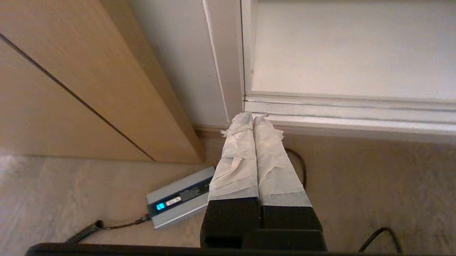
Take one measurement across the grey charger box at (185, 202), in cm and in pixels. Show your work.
Actual span ~ 10.3 cm
Endpoints: (176, 181), (191, 215)
Span in the image = sqrt((191 - 176)**2 + (215 - 181)**2) = 37 px
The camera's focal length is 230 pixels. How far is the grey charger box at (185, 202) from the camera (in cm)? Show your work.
Depth = focal length * actual span / span in the image = 230 * 10.3 / 37 = 64.0 cm
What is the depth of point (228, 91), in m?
0.561
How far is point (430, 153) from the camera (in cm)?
68.2
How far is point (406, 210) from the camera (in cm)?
62.4
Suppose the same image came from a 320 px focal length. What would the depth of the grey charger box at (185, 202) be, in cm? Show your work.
Depth = focal length * actual span / span in the image = 320 * 10.3 / 37 = 89.1 cm
